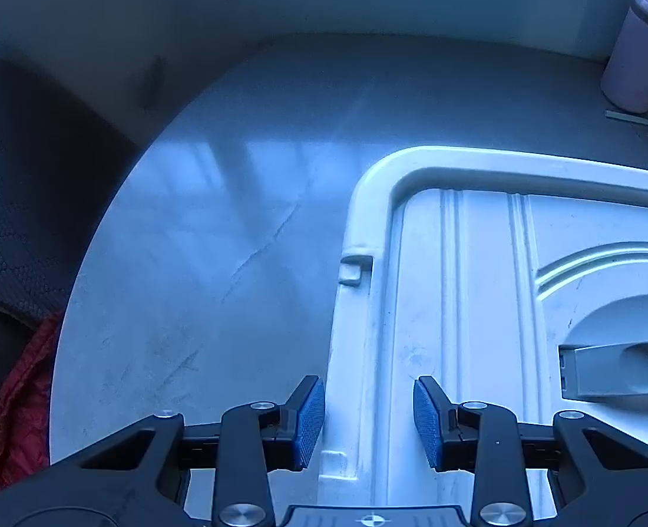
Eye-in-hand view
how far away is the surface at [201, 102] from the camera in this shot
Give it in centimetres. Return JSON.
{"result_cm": 54.8}
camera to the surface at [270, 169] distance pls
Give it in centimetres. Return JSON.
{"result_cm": 47.2}
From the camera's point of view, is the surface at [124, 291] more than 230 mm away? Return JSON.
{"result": true}
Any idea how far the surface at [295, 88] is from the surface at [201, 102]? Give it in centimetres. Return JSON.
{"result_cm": 12.7}
